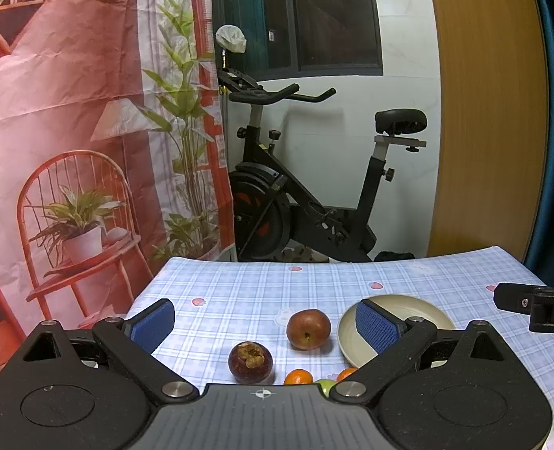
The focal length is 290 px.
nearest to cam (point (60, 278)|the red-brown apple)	The red-brown apple.
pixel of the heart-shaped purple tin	Heart-shaped purple tin not visible.
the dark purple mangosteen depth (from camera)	33.6 cm.
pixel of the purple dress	Not in view.
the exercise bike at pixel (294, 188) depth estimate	128.9 cm.
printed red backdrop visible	Yes.
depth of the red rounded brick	Not visible.
